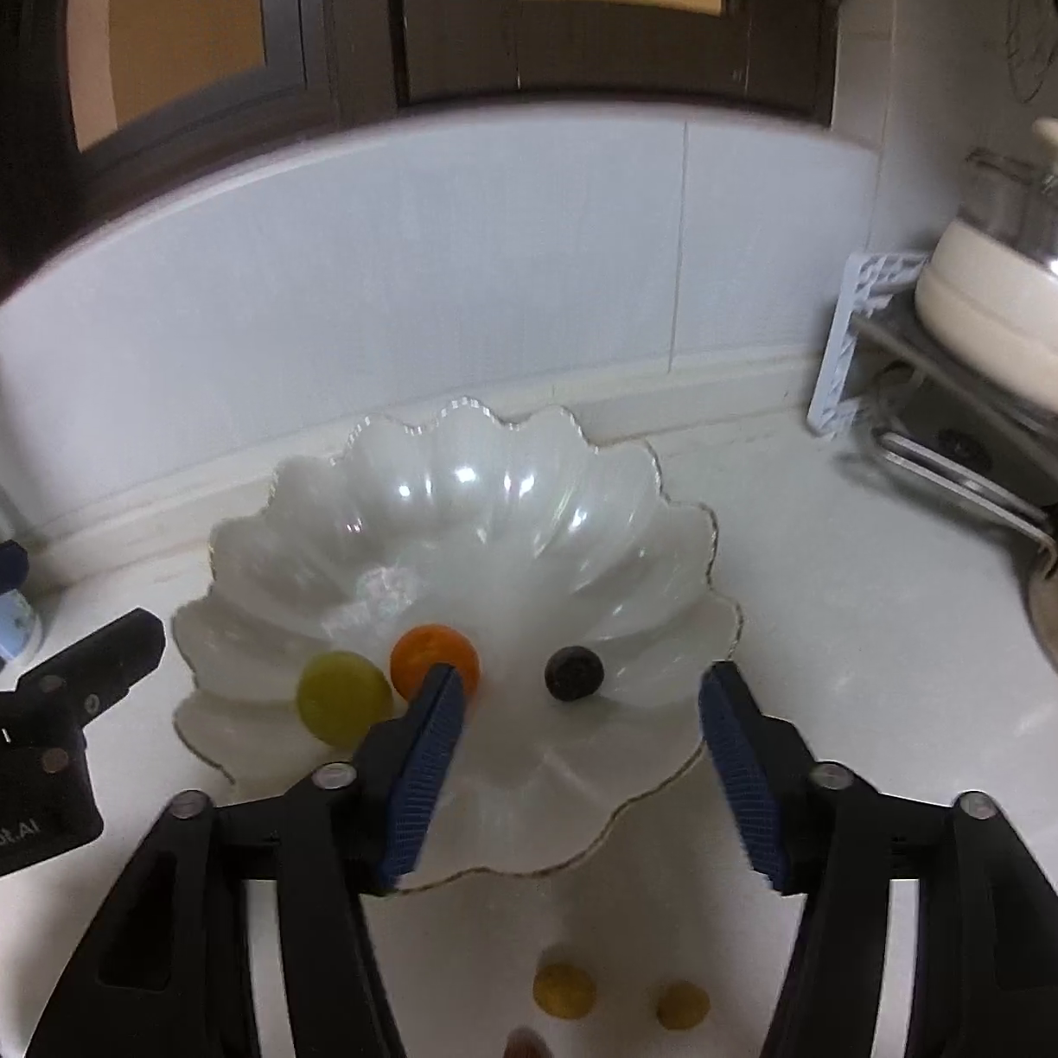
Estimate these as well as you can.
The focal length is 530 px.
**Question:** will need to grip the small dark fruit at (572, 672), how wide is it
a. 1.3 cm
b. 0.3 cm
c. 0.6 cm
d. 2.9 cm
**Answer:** d.

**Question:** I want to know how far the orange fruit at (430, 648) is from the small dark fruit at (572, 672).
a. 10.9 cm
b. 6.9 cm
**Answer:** b.

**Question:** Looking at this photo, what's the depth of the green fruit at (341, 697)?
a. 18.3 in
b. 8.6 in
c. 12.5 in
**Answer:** b.

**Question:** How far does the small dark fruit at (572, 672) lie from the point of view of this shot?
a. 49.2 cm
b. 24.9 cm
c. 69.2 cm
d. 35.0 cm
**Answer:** b.

